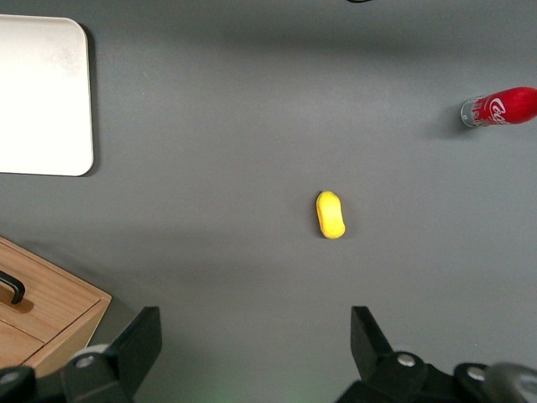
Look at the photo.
Operator: Does the lemon come in narrower than 0.1 m? True or false?
Robot: true
Operator: In screen terms, is the bottle up or down from the lemon?
Robot: up
Operator: Keeping the lemon where it is, which way must the bottle be moved to reach it, right or left?
Robot: left
